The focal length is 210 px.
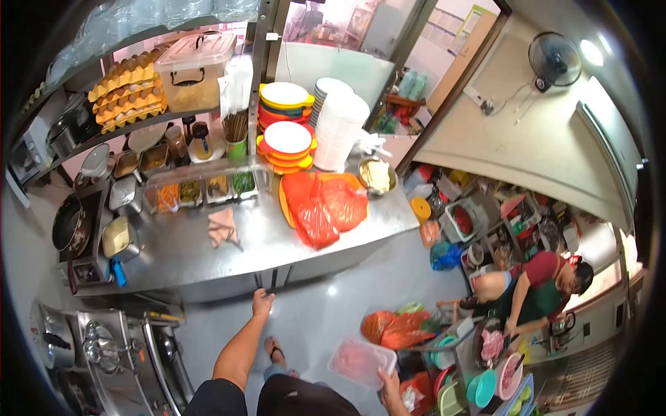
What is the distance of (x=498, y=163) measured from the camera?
116.0 centimetres

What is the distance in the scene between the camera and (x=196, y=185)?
759mm

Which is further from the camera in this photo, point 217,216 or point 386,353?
point 217,216

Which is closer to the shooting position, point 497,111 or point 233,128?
point 233,128

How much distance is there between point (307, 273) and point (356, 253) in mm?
398

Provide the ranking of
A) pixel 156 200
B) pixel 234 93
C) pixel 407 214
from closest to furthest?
pixel 234 93 → pixel 156 200 → pixel 407 214

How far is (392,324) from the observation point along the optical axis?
128.1 cm

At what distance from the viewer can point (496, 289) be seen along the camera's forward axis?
912mm

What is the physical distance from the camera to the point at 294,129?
814 millimetres

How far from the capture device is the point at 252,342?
1.482ft

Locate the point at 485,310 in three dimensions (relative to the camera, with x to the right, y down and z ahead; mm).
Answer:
(1050, 627, 1018)

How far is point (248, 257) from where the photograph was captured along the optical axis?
2.359 ft

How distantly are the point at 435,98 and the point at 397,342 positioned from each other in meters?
2.488

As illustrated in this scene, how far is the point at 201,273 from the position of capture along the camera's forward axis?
0.634m

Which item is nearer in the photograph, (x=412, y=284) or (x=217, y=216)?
(x=217, y=216)

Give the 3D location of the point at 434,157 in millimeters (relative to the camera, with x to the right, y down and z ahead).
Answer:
(946, -512, 1662)

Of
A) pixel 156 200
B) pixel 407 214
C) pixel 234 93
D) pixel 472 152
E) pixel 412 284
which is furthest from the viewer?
pixel 412 284

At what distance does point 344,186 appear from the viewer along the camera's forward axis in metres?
0.833

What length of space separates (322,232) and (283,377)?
0.638 metres

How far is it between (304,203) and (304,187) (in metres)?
0.077

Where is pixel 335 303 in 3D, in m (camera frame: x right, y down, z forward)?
(0.064, 0.670, 1.521)

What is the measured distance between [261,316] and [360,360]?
358mm

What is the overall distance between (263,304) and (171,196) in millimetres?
555
